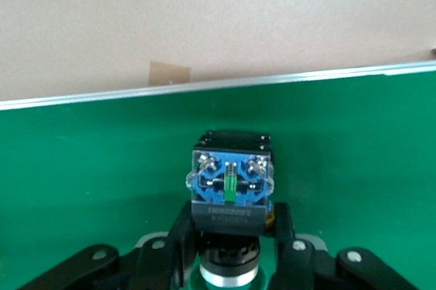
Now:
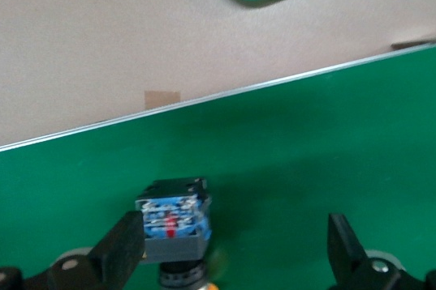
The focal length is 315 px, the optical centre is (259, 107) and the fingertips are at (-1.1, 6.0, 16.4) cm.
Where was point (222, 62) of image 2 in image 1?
[244, 41]
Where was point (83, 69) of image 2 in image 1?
[81, 25]
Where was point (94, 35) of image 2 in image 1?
out of view
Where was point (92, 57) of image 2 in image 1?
[93, 12]
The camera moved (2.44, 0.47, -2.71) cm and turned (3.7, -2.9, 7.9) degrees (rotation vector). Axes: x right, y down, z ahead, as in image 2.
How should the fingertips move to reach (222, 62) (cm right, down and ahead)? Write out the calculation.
In image 1: (244, 41)
Lens distortion: small
With the camera's turn undone = (244, 41) rotated by (-3.7, 2.9, -7.9) degrees = (253, 64)
Disparity in x = 253 - 222 = 31 px
Pixels from centre = 253 - 259 = -6 px
Depth = (focal length * move right - pixels from centre * move ahead) / disparity = (315 * 2.44 - (-6) * (-2.71)) / 31 = (768.6 - 16.26) / 31 = 752.34 / 31 = 24.3 cm
Right of the camera = (x - centre x) * depth / focal length = (222 - 259) * 24.3 / 315 = -2.9 cm
Down from the camera = (y - centre y) * depth / focal length = (62 - 107) * 24.3 / 315 = -3.5 cm
Offset = (right, down, depth) - fingertips = (-2.9, -3.5, 24.3) - (-1.1, 6.0, 16.4) = (-1.8, -9.5, 7.9) cm
Would closing now pinch that exact spot? no
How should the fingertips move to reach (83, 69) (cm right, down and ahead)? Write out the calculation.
In image 1: (81, 25)
Lens distortion: small
With the camera's turn undone = (81, 25) rotated by (-3.7, 2.9, -7.9) degrees = (96, 71)
Disparity in x = 96 - 83 = 13 px
Pixels from centre = 96 - 259 = -163 px
Depth = (focal length * move right - pixels from centre * move ahead) / disparity = (315 * 2.44 - (-163) * (-2.71)) / 13 = (768.6 - 441.73) / 13 = 326.87 / 13 = 25.1 cm
Right of the camera = (x - centre x) * depth / focal length = (83 - 259) * 25.1 / 315 = -14.0 cm
Down from the camera = (y - centre y) * depth / focal length = (69 - 107) * 25.1 / 315 = -3.0 cm
Offset = (right, down, depth) - fingertips = (-14.0, -3.0, 25.1) - (-1.1, 6.0, 16.4) = (-12.9, -9.0, 8.7) cm
Would closing now pinch that exact spot? no
